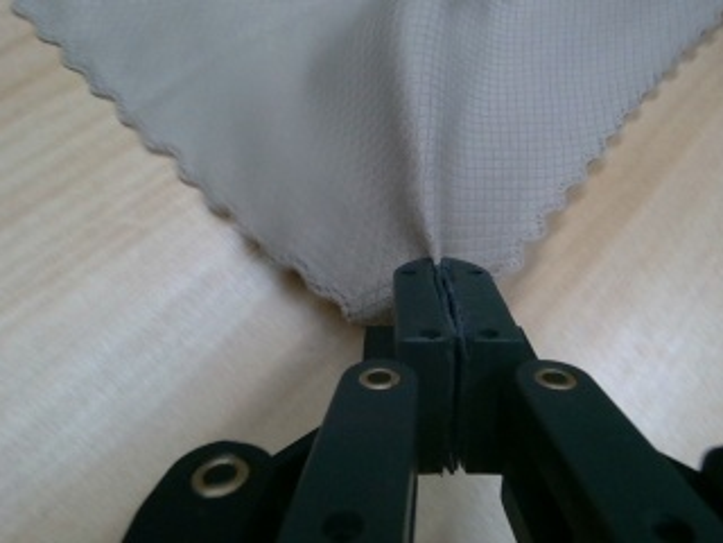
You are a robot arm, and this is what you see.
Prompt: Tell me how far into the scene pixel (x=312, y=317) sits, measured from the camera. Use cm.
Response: I'd estimate 12.2 cm.

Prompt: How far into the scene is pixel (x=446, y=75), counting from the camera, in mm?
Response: 144 mm, roughly.

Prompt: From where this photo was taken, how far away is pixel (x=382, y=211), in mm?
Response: Estimated at 121 mm.

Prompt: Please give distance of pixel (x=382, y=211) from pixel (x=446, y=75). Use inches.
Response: They're about 2.1 in apart.

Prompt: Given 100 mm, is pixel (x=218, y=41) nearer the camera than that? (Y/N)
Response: N

